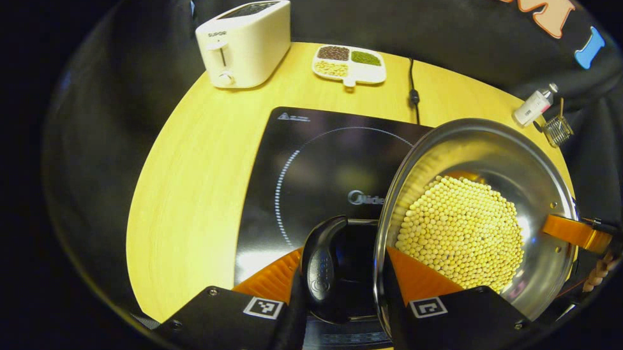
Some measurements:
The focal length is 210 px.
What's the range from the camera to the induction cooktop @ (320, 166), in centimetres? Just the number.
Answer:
22.6
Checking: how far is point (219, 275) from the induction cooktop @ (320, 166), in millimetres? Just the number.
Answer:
203
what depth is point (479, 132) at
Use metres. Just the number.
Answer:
0.142
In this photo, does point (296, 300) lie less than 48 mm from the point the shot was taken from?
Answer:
No
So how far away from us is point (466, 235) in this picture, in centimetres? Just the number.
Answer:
15.8
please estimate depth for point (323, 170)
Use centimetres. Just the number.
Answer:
22.4
